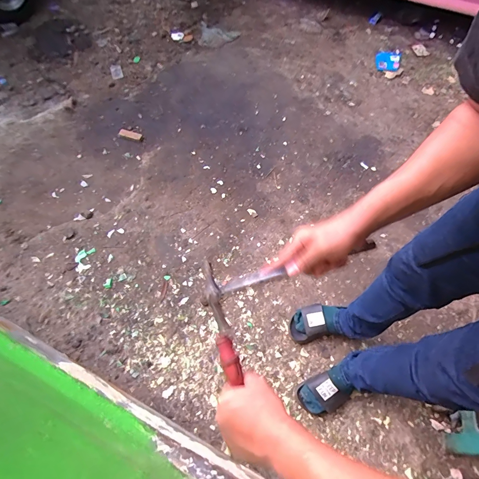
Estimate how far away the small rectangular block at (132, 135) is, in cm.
144.3
